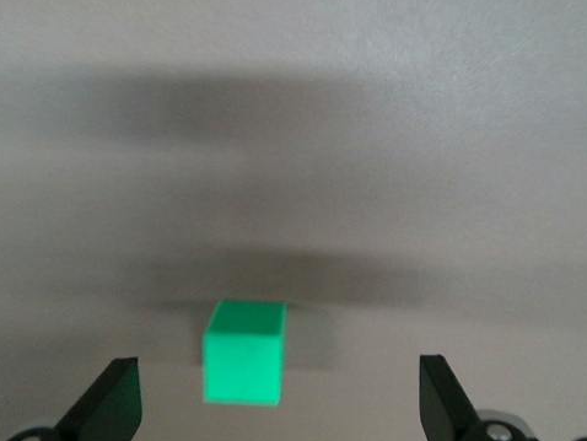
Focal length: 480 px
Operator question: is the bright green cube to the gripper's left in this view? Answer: yes
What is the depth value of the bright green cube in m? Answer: The bright green cube sits about 0.214 metres away.
